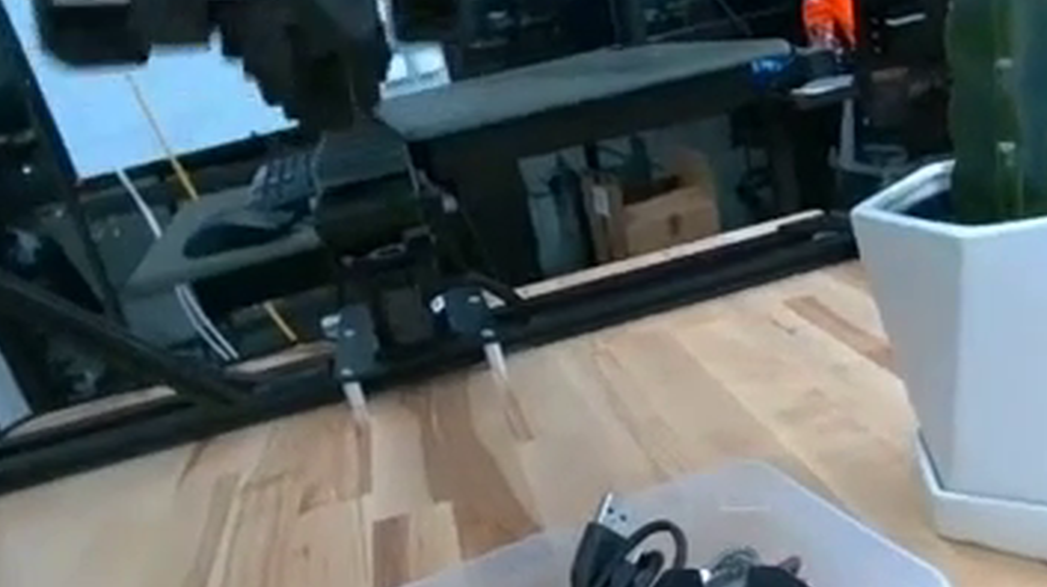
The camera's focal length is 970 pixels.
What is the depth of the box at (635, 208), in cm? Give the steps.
True size ≈ 44.8 cm
Opposite edges: (592, 220), (713, 188)
Apparent size = √((713 - 592)² + (220 - 188)²) = 125 px
Distance from the camera = focal length · true size / apparent size = 970 · 44.8 / 125 = 347.6 cm
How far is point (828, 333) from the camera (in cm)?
67.0
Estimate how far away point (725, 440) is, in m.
0.55
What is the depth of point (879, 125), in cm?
272.3
